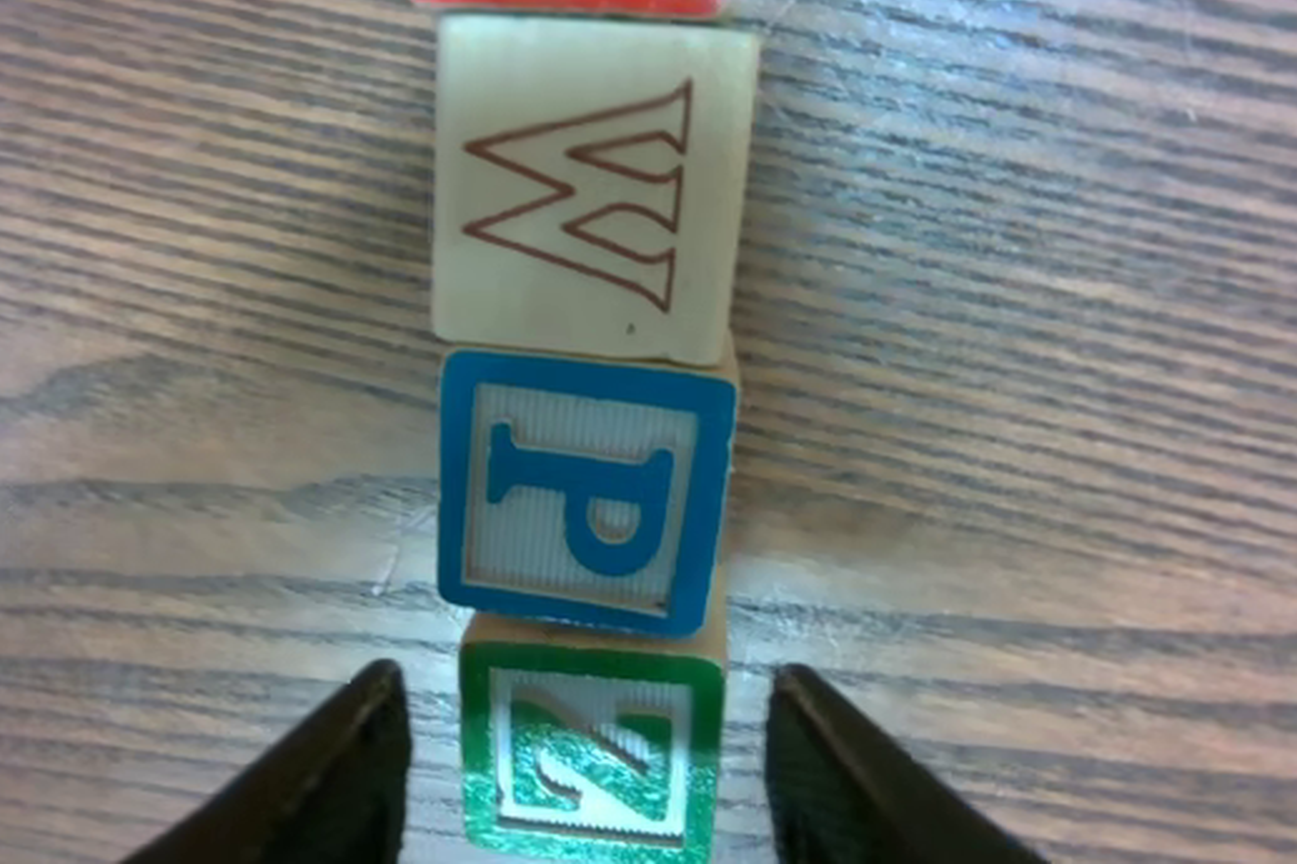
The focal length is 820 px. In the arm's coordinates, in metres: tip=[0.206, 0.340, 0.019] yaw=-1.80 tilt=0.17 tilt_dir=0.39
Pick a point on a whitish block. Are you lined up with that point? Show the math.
Whitish block: at (594, 128)
Where the gripper would land: (581, 707)
Offset right in the picture ≈ 0.001 m
Offset up in the picture ≈ 0.064 m
Picture right, in the arm's axes = (cos(yaw), sin(yaw)) = (cos(-1.80), sin(-1.80)) = (-0.227, -0.974)
Picture up, in the arm's axes = (-sin(yaw), cos(yaw)) = (0.974, -0.227)
Move = offset right * picture right + offset up * picture up = 0.001 * (-0.227, -0.974) + 0.064 * (0.974, -0.227) = (0.062, -0.016) m
Target = tip + move = (0.206, 0.340) + (0.062, -0.016) = (0.268, 0.324) m
Distance to move = sqrt(0.062^2 + (-0.016)^2) = 0.064 m
Lined up (within 0.02 m)? 0.064 >= 0.02, so no
